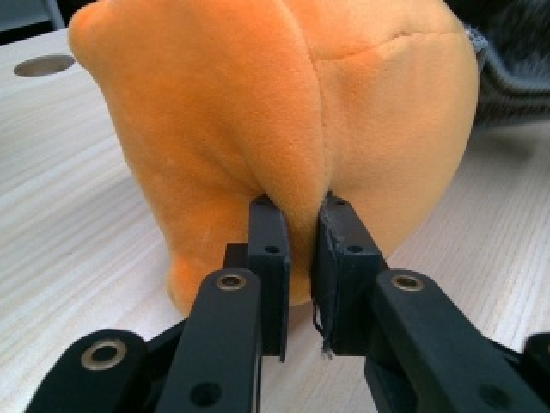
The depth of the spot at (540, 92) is 18 cm.
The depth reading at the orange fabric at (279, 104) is 10 cm.
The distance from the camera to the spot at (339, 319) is 8 cm.
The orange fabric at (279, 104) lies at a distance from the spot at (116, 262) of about 11 cm.
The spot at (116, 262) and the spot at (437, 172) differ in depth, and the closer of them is the spot at (437, 172).
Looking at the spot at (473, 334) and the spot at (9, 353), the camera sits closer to the spot at (473, 334).
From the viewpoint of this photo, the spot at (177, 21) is 10 cm away.
